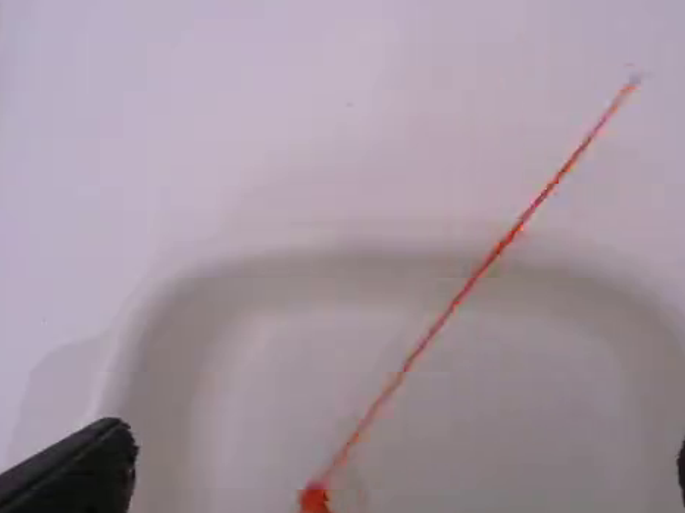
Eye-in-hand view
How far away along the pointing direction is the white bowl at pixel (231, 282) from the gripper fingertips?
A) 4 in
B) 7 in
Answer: A)
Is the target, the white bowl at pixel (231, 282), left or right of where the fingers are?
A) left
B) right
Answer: A)
